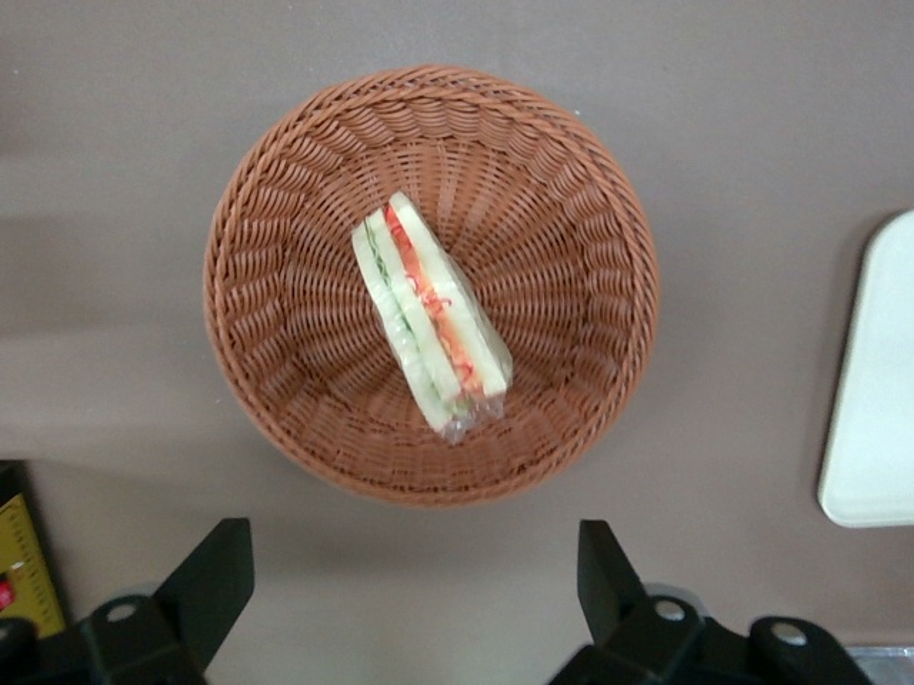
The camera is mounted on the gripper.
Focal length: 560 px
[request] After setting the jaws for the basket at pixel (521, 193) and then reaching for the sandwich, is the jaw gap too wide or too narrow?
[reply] Too wide
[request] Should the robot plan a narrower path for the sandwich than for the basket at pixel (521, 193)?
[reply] Yes
